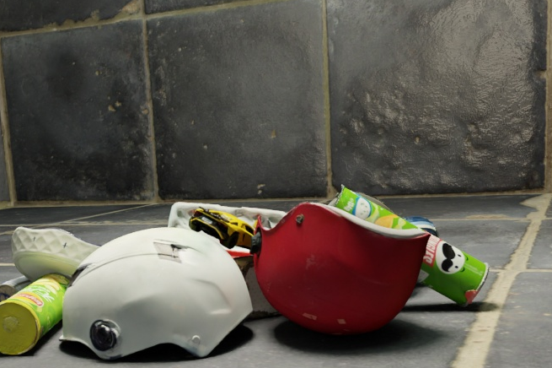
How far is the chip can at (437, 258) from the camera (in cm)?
109.1
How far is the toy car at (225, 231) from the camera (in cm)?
106.9
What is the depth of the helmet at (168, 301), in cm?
101.0
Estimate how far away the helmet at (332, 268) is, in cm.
98.9
